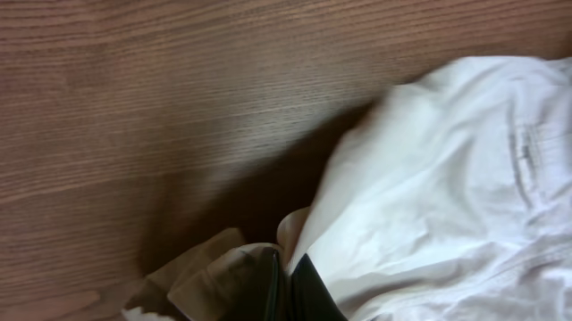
For this image, is the camera closer to the surface at (309, 306) or not, when compared with the surface at (181, 150)?
yes
For this image, is the camera closer to the surface at (527, 87) or not, when compared with the surface at (170, 174)?
no
For this image, is the camera closer to the surface at (78, 276) or not, when compared with the surface at (335, 22)?
yes
Please verify whether the lens is less than 20 inches from the surface at (123, 102).
yes
What's the as-the-crow-flies distance from the surface at (78, 276) to the surface at (181, 150)? Answer in inches. Leave out the unit.
5.4
